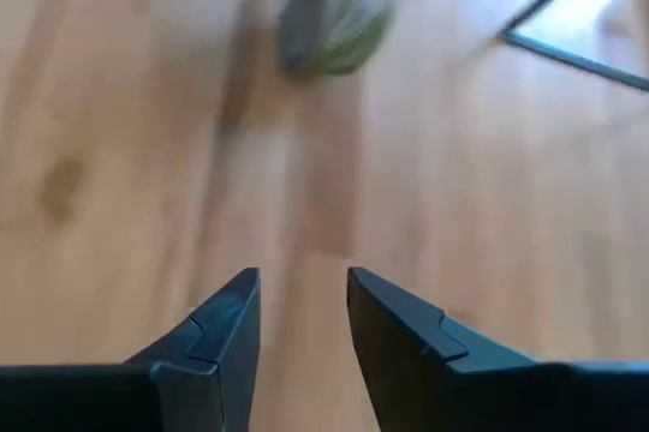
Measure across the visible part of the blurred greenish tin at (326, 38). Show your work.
Actual size: about 6.6 cm
Edge pixels: (278, 38), (381, 38)
Size in the image = 381 - 278 = 103 px
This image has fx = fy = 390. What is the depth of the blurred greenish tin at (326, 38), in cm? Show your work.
Distance from the camera = focal length * actual size / size in the image = 390 * 6.6 / 103 = 25.0 cm
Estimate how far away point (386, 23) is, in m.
0.251
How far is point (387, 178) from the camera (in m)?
0.236
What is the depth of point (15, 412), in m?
0.036
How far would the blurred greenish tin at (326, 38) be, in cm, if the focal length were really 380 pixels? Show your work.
Distance from the camera = focal length * actual size / size in the image = 380 * 6.6 / 103 = 24.3 cm
